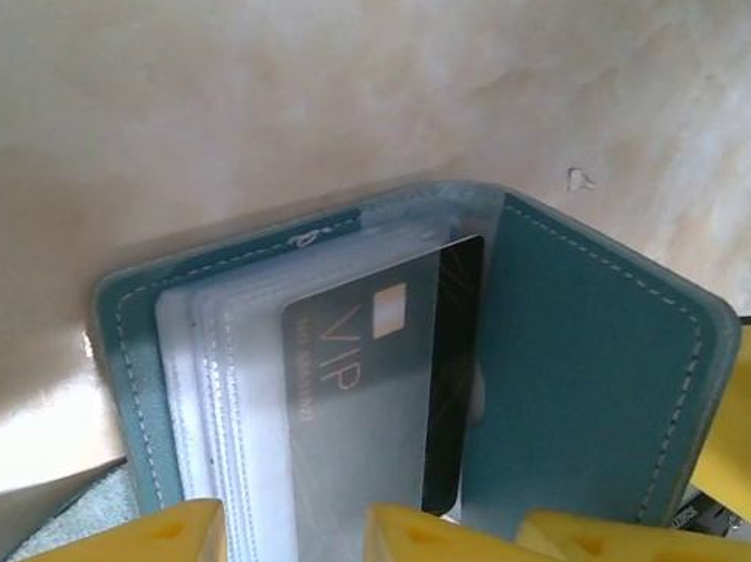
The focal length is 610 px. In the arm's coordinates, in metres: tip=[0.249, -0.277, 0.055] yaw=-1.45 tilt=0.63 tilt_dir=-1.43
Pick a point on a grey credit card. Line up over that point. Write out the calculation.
Grey credit card: at (363, 428)
Where the gripper would land: (200, 431)
Gap right in the picture ~ 0.038 m
Gap up in the picture ~ -0.013 m
Picture right, in the arm's axes = (cos(yaw), sin(yaw)) = (cos(-1.45), sin(-1.45)) = (0.121, -0.993)
Picture up, in the arm's axes = (-sin(yaw), cos(yaw)) = (0.993, 0.121)
Move = gap right * picture right + gap up * picture up = 0.038 * (0.121, -0.993) + (-0.013) * (0.993, 0.121) = (-0.008, -0.039) m
New position = tip + move = (0.249, -0.277) + (-0.008, -0.039) = (0.241, -0.316) m
Distance to move = sqrt((-0.008)**2 + (-0.039)**2) = 0.040 m
Already lined up (within 0.02 m)? 0.040 >= 0.02, so no
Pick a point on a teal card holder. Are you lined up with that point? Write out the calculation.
Teal card holder: at (580, 382)
Where the gripper would land: (200, 431)
Gap right in the picture ~ 0.063 m
Gap up in the picture ~ 0.007 m
Picture right, in the arm's axes = (cos(yaw), sin(yaw)) = (cos(-1.45), sin(-1.45)) = (0.121, -0.993)
Picture up, in the arm's axes = (-sin(yaw), cos(yaw)) = (0.993, 0.121)
Move = gap right * picture right + gap up * picture up = 0.063 * (0.121, -0.993) + 0.007 * (0.993, 0.121) = (0.015, -0.062) m
New position = tip + move = (0.249, -0.277) + (0.015, -0.062) = (0.264, -0.339) m
Distance to move = sqrt(0.015**2 + (-0.062)**2) = 0.064 m
Lined up (within 0.02 m)? 0.064 >= 0.02, so no
